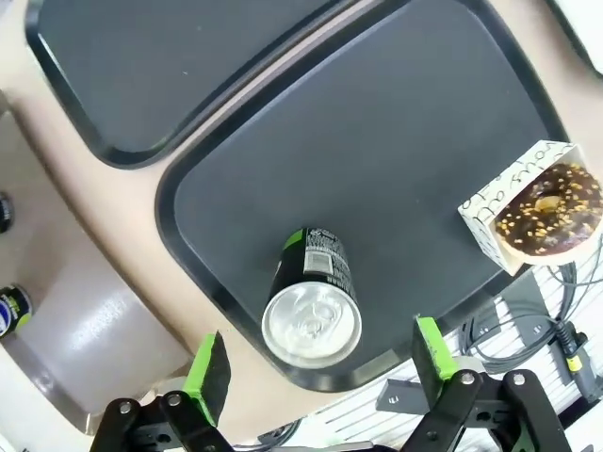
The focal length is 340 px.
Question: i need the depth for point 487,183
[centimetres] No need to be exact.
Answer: About 27 cm

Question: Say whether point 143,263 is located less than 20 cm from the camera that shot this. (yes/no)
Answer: No

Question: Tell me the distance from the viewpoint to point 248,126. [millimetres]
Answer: About 256 mm

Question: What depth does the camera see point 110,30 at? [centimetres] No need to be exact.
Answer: About 23 cm

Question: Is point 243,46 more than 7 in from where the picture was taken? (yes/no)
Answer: Yes

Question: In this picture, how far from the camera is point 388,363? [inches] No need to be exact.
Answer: About 13 in

